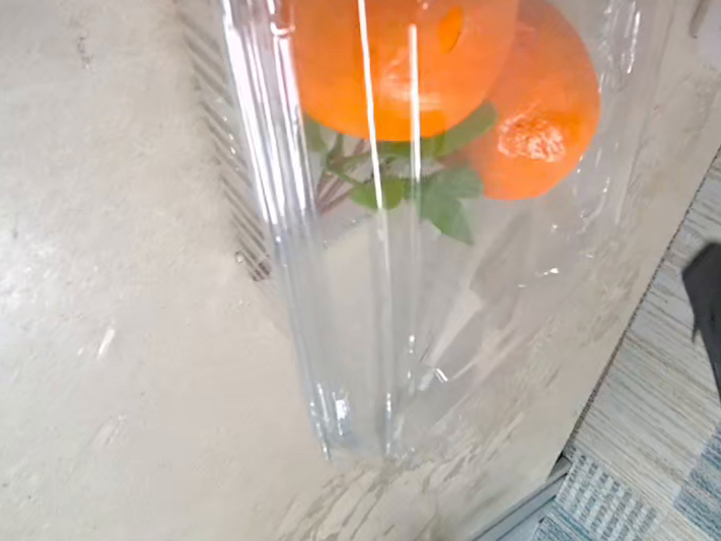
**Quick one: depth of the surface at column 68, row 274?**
Roughly 0.179 metres from the viewpoint.

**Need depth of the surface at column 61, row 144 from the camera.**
0.160 metres.

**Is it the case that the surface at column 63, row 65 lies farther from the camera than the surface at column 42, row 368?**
Nope

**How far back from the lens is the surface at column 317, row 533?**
It's 0.353 metres away.

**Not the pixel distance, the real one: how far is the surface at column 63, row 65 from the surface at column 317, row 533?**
~0.264 metres

